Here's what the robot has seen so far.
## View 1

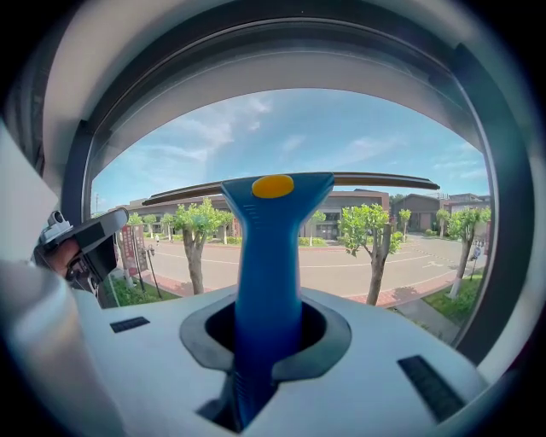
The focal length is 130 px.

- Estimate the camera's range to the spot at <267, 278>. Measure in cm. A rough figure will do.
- 7 cm.
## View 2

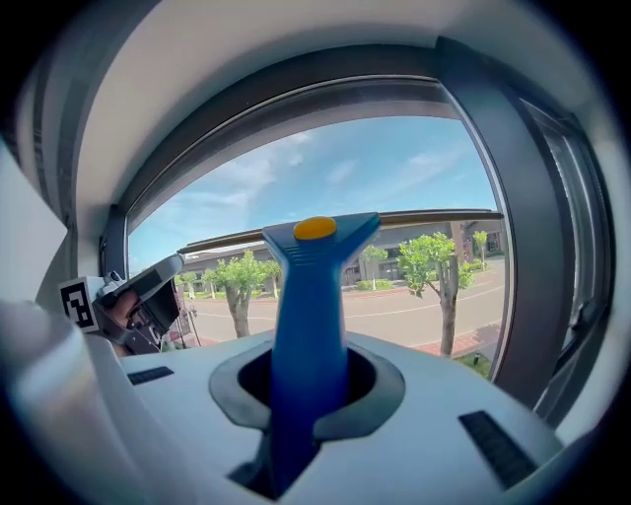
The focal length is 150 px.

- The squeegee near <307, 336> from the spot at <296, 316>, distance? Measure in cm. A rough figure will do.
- 1 cm.
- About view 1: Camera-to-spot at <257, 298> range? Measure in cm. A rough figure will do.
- 7 cm.
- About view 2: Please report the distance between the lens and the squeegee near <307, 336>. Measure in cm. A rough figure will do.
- 7 cm.
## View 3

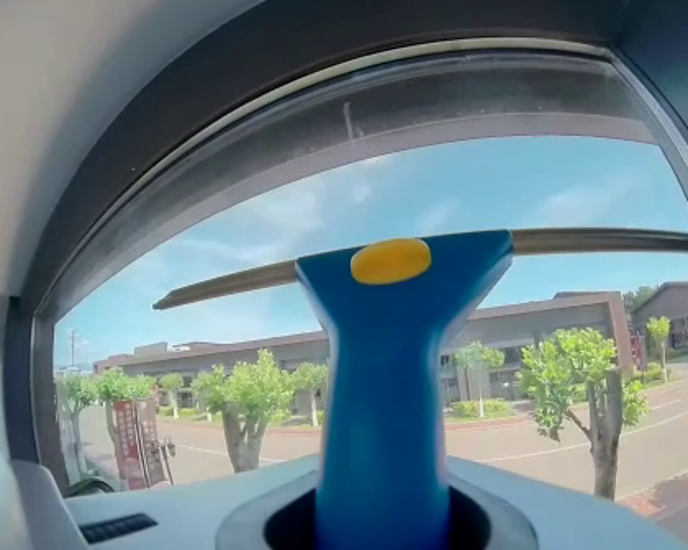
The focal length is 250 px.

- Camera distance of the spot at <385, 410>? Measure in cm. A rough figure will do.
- 6 cm.
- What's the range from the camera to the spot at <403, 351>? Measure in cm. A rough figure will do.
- 8 cm.
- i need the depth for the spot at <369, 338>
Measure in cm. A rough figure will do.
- 8 cm.
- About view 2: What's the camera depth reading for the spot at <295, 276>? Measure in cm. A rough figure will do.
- 8 cm.
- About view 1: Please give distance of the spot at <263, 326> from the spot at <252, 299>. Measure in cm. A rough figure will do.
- 2 cm.
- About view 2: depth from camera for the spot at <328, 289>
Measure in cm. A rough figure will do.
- 8 cm.
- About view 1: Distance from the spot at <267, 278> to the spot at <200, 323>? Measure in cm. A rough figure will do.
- 5 cm.
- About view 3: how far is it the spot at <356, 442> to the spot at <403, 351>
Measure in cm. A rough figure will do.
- 3 cm.
